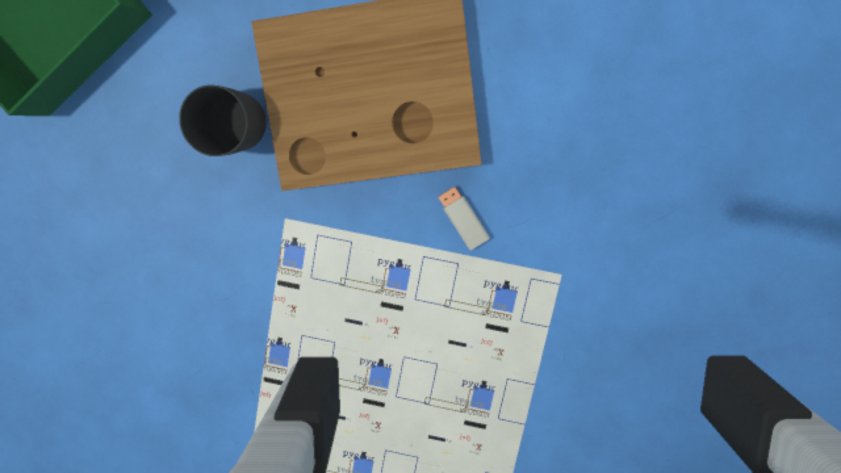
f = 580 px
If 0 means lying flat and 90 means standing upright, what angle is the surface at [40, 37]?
around 0°
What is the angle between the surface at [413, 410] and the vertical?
around 90°
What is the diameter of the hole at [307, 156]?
around 1 inch
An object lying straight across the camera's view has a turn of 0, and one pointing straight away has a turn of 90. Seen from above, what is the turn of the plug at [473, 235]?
around 57°
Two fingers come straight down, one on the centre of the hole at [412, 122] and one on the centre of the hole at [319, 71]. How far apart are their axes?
around 3 inches
